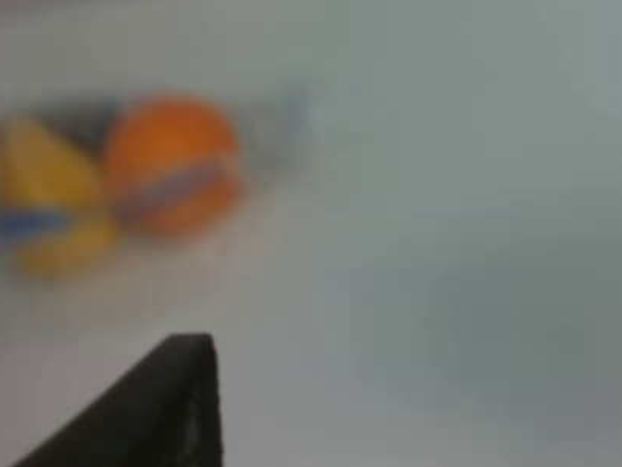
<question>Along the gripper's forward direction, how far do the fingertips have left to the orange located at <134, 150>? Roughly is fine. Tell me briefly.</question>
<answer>The orange located at <134, 150>: 390 mm.</answer>
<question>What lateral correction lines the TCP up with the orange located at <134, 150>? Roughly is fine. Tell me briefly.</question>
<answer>164 mm left, roughly.</answer>
